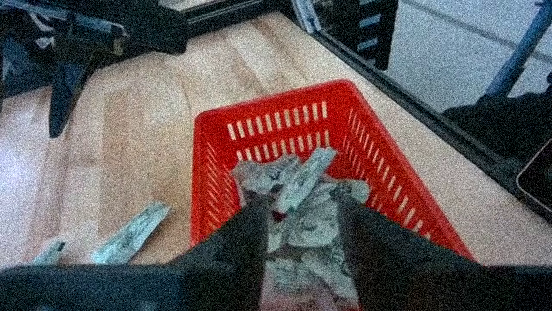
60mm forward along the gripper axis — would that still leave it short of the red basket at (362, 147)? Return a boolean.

true

